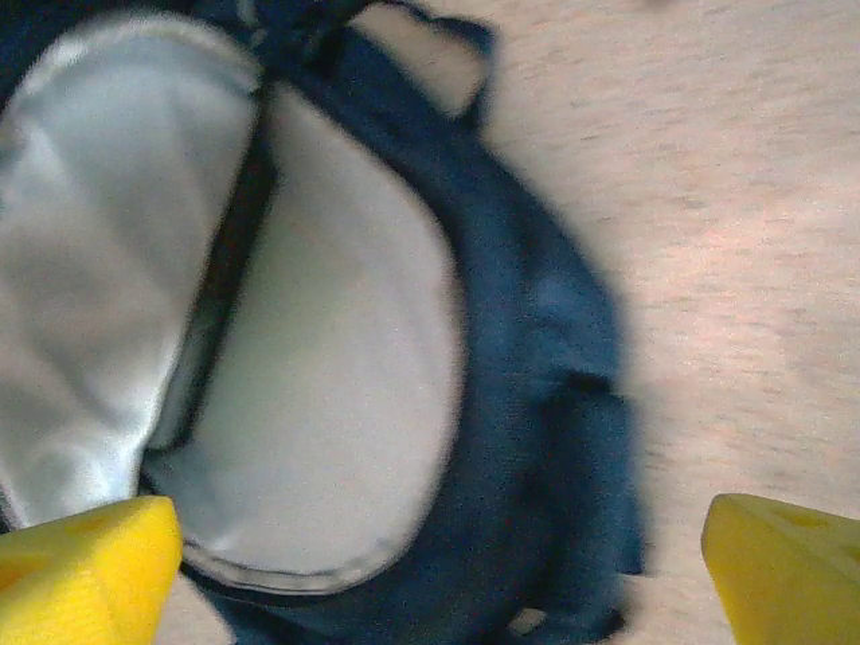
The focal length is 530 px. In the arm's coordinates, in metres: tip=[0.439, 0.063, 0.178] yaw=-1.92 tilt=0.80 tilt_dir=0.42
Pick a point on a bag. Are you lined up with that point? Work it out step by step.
Bag: at (401, 456)
Going straight down, the gripper lands at: (661, 429)
Gap right in the image ≈ -0.086 m
Gap up in the image ≈ -0.009 m
Image right, in the arm's axes = (cos(yaw), sin(yaw)) = (cos(-1.92), sin(-1.92)) = (-0.342, -0.940)
Image up, in the arm's axes = (-sin(yaw), cos(yaw)) = (0.940, -0.342)
Move = gap right · image right + gap up · image up = -0.086 · (-0.342, -0.940) + (-0.009) · (0.940, -0.342) = (0.021, 0.084) m
Target = tip + move = (0.439, 0.063) + (0.021, 0.084) = (0.460, 0.147) m
Length of the move = √(0.021² + 0.084²) = 0.087 m
Lined up (within 0.02 m)? 0.087 ≥ 0.02, so no
